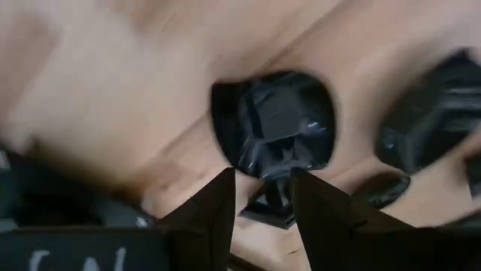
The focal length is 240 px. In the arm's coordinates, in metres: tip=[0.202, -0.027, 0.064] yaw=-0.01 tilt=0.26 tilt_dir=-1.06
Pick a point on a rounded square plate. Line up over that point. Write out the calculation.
Rounded square plate: at (274, 120)
Where the gripper would land: (246, 118)
Offset right in the picture ≈ 0.019 m
Offset up in the picture ≈ -0.002 m
Picture right, in the arm's axes = (cos(yaw), sin(yaw)) = (cos(-0.01), sin(-0.01)) = (1.000, -0.010)
Picture up, in the arm's axes = (-sin(yaw), cos(yaw)) = (0.010, 1.000)
Move = offset right * picture right + offset up * picture up = 0.019 * (1.000, -0.010) + (-0.002) * (0.010, 1.000) = (0.019, -0.002) m
Goal = tip + move = (0.202, -0.027) + (0.019, -0.002) = (0.221, -0.029) m
Length of the move = sqrt(0.019^2 + (-0.002)^2) = 0.019 m
Lined up already (within 0.02 m)? 0.019 < 0.02, so yes
